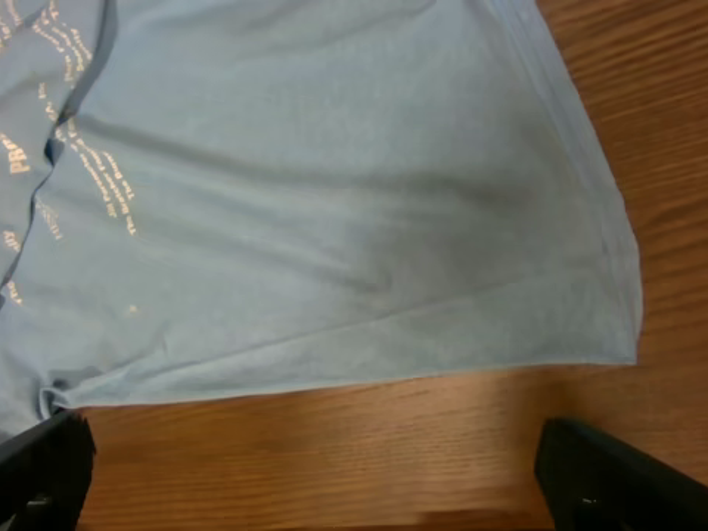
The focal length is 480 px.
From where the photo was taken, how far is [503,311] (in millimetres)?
273

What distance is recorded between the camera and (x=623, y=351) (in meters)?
0.267

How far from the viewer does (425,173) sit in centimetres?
25.2

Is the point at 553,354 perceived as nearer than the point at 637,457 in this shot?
No

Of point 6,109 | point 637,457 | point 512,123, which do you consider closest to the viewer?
point 637,457

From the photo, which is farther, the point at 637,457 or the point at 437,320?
the point at 437,320

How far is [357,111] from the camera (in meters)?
0.246

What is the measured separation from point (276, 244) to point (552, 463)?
212 mm

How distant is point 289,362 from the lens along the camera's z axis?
1.023 ft

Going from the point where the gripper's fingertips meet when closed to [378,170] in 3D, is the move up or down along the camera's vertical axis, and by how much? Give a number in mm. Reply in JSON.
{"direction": "up", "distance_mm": 85}

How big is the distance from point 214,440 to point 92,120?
0.780 feet

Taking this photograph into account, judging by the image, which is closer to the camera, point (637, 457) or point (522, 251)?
point (637, 457)

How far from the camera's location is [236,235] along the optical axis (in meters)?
0.285

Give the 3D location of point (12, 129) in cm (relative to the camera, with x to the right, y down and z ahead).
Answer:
(-21.7, -8.7, 28.4)

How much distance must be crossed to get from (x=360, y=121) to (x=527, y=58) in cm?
8.2

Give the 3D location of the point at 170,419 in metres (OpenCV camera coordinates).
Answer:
(-0.140, 0.117, 0.353)

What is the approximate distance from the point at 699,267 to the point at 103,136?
1.080 ft

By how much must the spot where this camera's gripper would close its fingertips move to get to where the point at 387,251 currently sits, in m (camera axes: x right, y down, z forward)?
(0.026, -0.042, 0.177)

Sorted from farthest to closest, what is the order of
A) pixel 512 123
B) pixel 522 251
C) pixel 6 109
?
pixel 6 109, pixel 522 251, pixel 512 123

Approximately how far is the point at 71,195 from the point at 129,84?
0.085 metres

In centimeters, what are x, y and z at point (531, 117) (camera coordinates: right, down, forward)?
(8.4, -7.0, 23.4)

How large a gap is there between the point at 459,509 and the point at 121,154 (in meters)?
0.318

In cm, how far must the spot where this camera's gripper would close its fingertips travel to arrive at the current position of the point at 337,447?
25.3

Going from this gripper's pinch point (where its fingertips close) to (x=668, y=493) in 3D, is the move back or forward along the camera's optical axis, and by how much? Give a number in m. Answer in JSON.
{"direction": "back", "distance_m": 0.028}

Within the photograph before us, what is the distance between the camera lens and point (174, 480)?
14.81 inches

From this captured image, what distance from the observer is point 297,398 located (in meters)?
0.322

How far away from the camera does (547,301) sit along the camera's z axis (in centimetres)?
26.6
